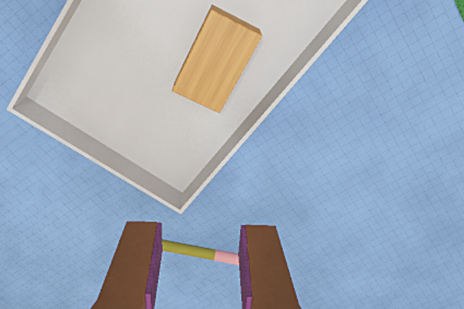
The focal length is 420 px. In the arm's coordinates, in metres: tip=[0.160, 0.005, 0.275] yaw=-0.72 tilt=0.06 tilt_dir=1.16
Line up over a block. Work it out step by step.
Block: at (216, 59)
Spot straight below the gripper: (212, 55)
Gap right in the picture ≈ 0.004 m
Gap up in the picture ≈ -0.003 m
Picture right, in the arm's axes = (cos(yaw), sin(yaw)) = (cos(-0.72), sin(-0.72)) = (0.752, -0.659)
Picture up, in the arm's axes = (-sin(yaw), cos(yaw)) = (0.659, 0.752)
Move = gap right × picture right + gap up × picture up = 0.004 × (0.752, -0.659) + (-0.003) × (0.659, 0.752) = (0.001, -0.005) m
New position = tip + move = (0.160, 0.005) + (0.001, -0.005) = (0.161, 0.000) m
Distance to move = √(0.001² + (-0.005)²) = 0.005 m
Lined up to begin with (within 0.02 m)? 0.005 < 0.02, so yes
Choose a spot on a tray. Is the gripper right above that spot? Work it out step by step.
Tray: at (162, 6)
Spot straight below the gripper: (212, 55)
Gap right in the picture ≈ -0.039 m
Gap up in the picture ≈ 0.029 m
Picture right, in the arm's axes = (cos(yaw), sin(yaw)) = (cos(-0.72), sin(-0.72)) = (0.752, -0.659)
Picture up, in the arm's axes = (-sin(yaw), cos(yaw)) = (0.659, 0.752)
Move = gap right × picture right + gap up × picture up = -0.039 × (0.752, -0.659) + 0.029 × (0.659, 0.752) = (-0.010, 0.048) m
New position = tip + move = (0.160, 0.005) + (-0.010, 0.048) = (0.150, 0.053) m
Distance to move = √((-0.010)² + 0.048²) = 0.049 m
Lined up (within 0.02 m)? 0.049 ≥ 0.02, so no
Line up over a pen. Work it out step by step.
Pen: at (200, 252)
Spot straight below the gripper: (212, 55)
Gap right in the picture ≈ -0.004 m
Gap up in the picture ≈ -0.205 m
Picture right, in the arm's axes = (cos(yaw), sin(yaw)) = (cos(-0.72), sin(-0.72)) = (0.752, -0.659)
Picture up, in the arm's axes = (-sin(yaw), cos(yaw)) = (0.659, 0.752)
Move = gap right × picture right + gap up × picture up = -0.004 × (0.752, -0.659) + (-0.205) × (0.659, 0.752) = (-0.138, -0.152) m
New position = tip + move = (0.160, 0.005) + (-0.138, -0.152) = (0.022, -0.147) m
Distance to move = √((-0.138)² + (-0.152)²) = 0.205 m
Lined up to begin with (within 0.02 m)? 0.205 ≥ 0.02, so no
